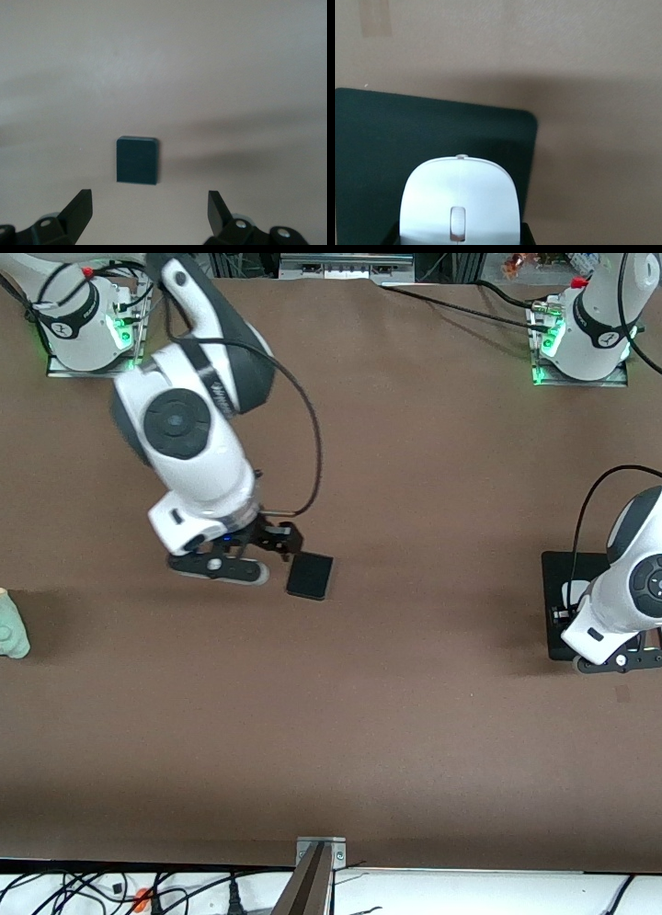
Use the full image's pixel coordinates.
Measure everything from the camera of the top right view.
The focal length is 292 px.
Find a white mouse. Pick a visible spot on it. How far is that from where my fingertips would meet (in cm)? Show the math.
Where the fingertips would meet: at (461, 236), depth ~ 16.4 cm
White mouse: at (459, 232), depth ~ 13.5 cm
Forward = object depth - fingertip depth = 13.5 - 16.4 = -2.9 cm
Right of the fingertips ~ 0.1 cm
Down from the fingertips ~ -1.3 cm
Distance = sqrt(forward**2 + right**2 + down**2) = sqrt((-2.9)**2 + 0.1**2 + (-1.3)**2) = 3.2 cm
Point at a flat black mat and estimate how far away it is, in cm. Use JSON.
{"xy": [387, 146], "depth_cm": 23.2}
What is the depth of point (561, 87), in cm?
20.1
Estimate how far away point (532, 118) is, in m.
0.209
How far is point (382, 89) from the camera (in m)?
0.221
